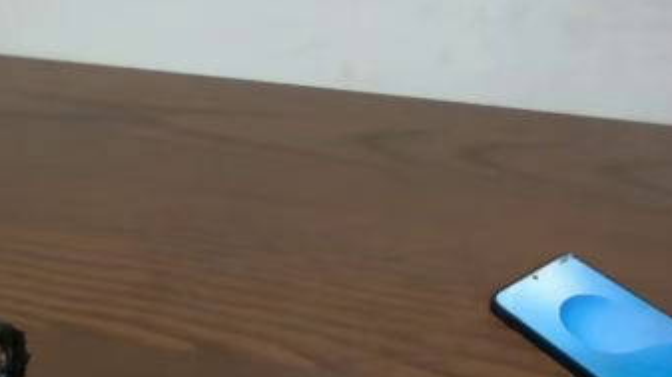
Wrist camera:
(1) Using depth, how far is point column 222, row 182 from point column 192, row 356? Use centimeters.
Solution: Approximately 16.8cm.
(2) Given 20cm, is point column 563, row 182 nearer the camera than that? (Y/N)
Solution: N.
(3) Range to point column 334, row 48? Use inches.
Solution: Approximately 23.5in.
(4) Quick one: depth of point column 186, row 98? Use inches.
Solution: Approximately 22.8in.
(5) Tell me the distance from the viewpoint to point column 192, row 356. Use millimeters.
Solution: Approximately 320mm.
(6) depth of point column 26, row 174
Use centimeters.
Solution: Approximately 45.3cm.
